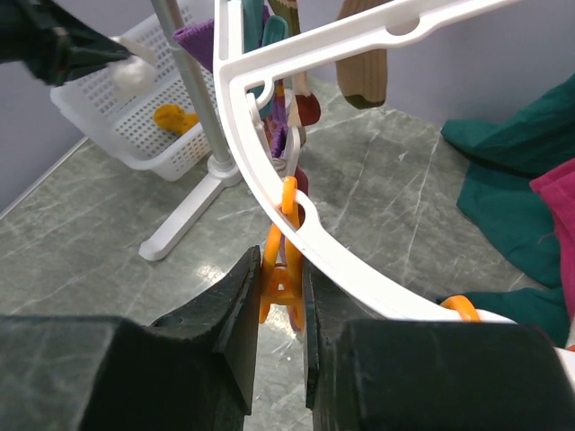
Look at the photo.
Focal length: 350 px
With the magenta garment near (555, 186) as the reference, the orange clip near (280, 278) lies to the left in the picture.
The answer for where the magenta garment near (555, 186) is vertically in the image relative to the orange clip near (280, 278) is up.
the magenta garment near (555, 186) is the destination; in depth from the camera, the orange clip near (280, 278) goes farther
